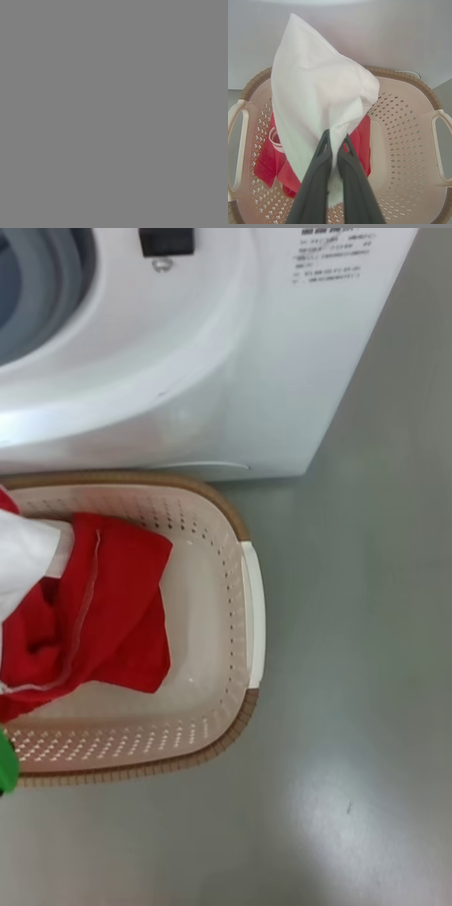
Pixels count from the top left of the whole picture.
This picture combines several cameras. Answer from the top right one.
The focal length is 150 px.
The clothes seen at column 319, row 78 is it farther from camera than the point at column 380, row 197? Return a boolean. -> false
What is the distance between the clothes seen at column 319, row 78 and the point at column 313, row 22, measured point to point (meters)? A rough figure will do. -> approx. 0.08 m
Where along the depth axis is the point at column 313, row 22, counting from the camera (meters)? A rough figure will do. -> approx. 0.17 m
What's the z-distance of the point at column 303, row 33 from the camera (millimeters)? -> approx. 150 mm
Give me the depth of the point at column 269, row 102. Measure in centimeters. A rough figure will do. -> approx. 24 cm
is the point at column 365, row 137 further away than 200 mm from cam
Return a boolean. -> true
